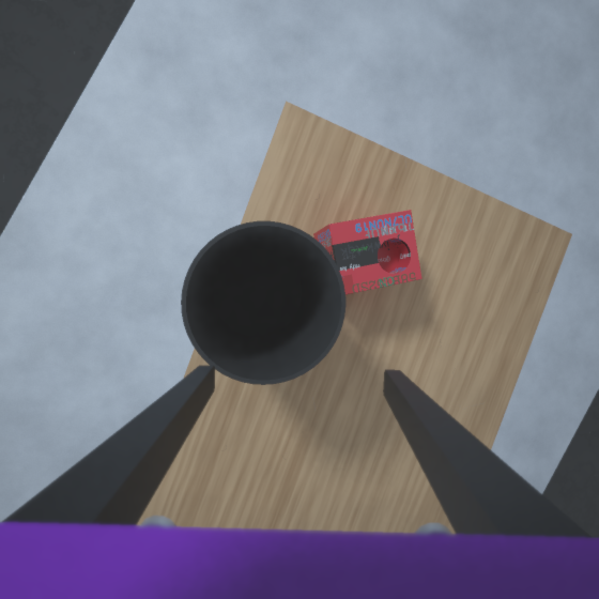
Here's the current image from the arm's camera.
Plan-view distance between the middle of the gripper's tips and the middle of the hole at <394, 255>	12 cm
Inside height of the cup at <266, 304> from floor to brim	14 cm
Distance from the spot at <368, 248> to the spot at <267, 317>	12 cm
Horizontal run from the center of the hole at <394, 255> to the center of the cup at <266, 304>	12 cm
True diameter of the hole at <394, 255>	3 cm
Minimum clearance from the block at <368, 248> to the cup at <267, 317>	2 cm
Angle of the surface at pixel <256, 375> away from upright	2 deg
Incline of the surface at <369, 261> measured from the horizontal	0 deg
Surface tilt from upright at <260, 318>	90 deg
